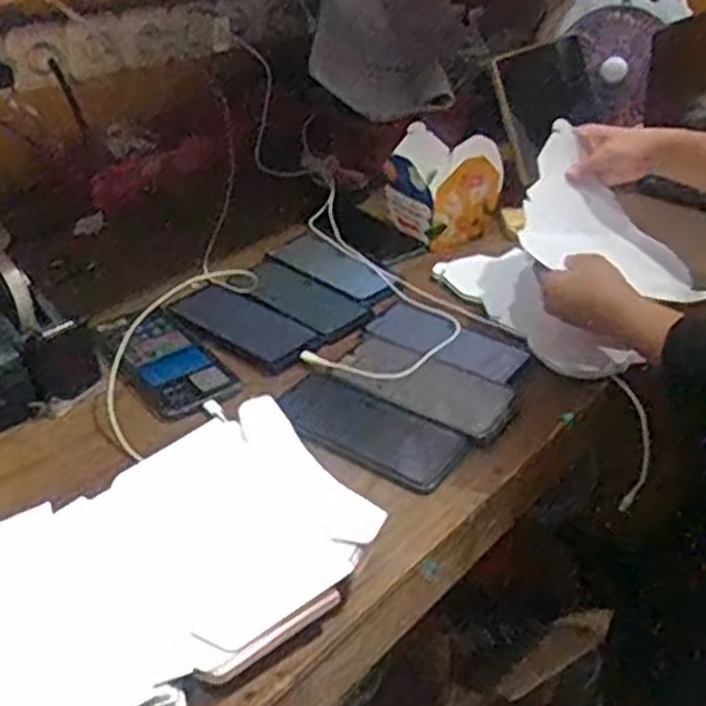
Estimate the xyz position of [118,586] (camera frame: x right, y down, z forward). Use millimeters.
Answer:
(-149, 147, 538)

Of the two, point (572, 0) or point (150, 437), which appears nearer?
point (150, 437)

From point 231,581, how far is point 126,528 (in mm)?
86

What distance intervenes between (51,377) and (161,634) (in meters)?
0.274

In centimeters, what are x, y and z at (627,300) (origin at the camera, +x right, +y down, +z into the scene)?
(23.3, -4.5, 71.5)

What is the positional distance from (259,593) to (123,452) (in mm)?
205

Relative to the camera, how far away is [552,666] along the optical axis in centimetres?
103.6

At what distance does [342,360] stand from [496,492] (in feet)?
0.664

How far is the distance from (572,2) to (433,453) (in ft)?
2.883

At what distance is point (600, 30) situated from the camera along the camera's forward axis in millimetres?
1200

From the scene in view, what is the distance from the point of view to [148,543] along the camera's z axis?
1.856 feet

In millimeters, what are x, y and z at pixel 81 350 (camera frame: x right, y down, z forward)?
(-239, -2, 733)

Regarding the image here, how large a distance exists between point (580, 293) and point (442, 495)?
23.6 centimetres

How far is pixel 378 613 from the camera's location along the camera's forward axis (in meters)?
0.582

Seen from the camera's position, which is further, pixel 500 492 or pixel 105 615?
pixel 500 492

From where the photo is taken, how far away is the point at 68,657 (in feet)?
1.626

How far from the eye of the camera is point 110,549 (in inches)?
21.98

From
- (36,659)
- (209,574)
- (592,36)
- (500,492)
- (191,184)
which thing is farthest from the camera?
(592,36)

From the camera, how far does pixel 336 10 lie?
1106 millimetres

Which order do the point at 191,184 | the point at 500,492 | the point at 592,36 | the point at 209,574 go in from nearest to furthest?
the point at 209,574, the point at 500,492, the point at 191,184, the point at 592,36

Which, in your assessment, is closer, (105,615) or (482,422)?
(105,615)

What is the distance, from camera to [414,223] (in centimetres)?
96.2

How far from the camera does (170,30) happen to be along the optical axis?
770 millimetres
